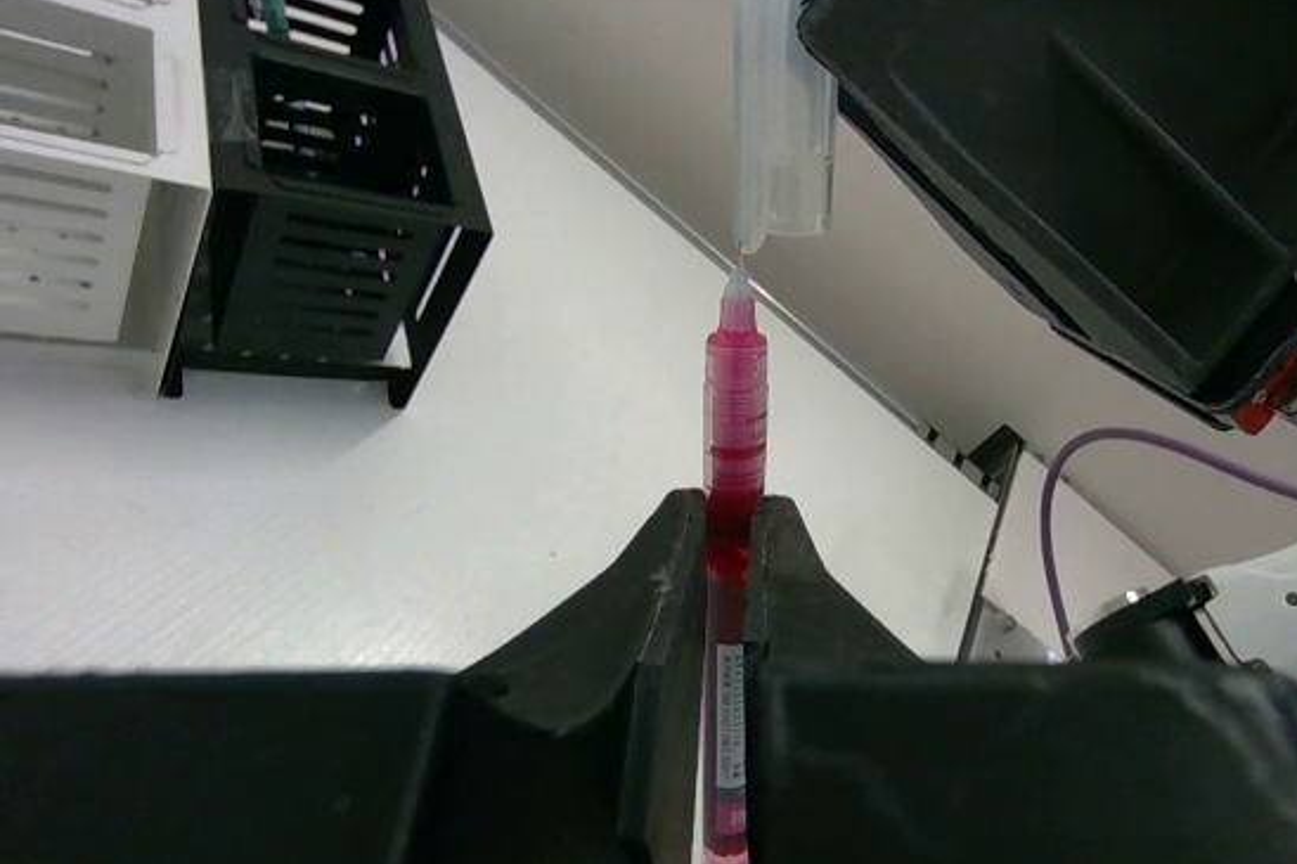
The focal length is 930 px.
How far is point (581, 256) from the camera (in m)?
0.64
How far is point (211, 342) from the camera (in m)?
0.41
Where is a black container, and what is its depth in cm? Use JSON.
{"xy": [349, 233], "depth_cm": 38.0}
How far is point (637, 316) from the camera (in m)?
0.63
